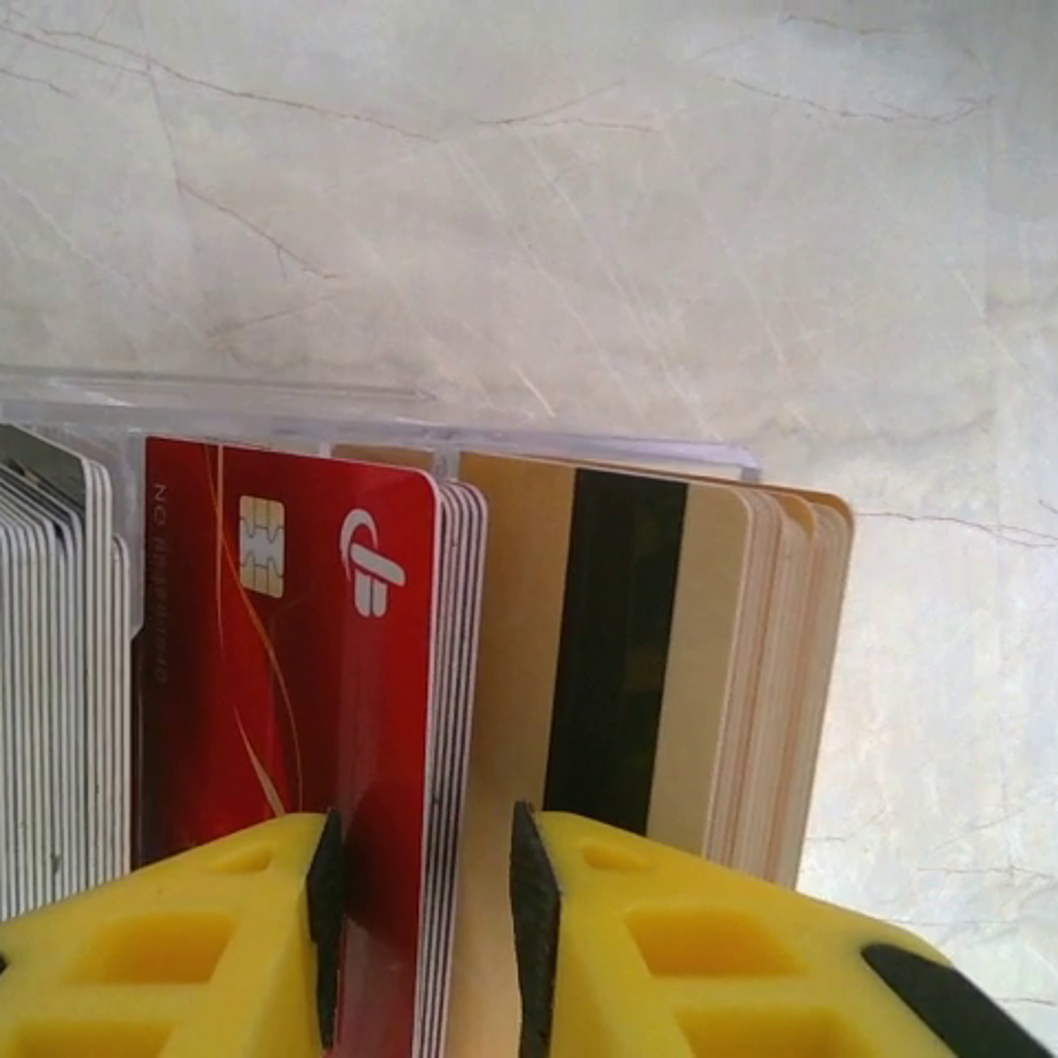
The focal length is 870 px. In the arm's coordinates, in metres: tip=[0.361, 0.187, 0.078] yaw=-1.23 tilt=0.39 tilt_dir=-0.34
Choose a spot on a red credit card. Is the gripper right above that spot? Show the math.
Red credit card: at (283, 664)
Spot straight below the gripper: (428, 858)
Error right in the picture: about -0.015 m
Error up in the picture: about 0.019 m
Picture right, in the arm's axes = (cos(yaw), sin(yaw)) = (cos(-1.23), sin(-1.23)) = (0.334, -0.942)
Picture up, in the arm's axes = (-sin(yaw), cos(yaw)) = (0.942, 0.334)
Move = error right * picture right + error up * picture up = -0.015 * (0.334, -0.942) + 0.019 * (0.942, 0.334) = (0.013, 0.020) m
Goal = tip + move = (0.361, 0.187) + (0.013, 0.020) = (0.374, 0.207) m
Length of the move = sqrt(0.013^2 + 0.020^2) = 0.024 m
Lined up (within 0.02 m)? 0.024 >= 0.02, so no
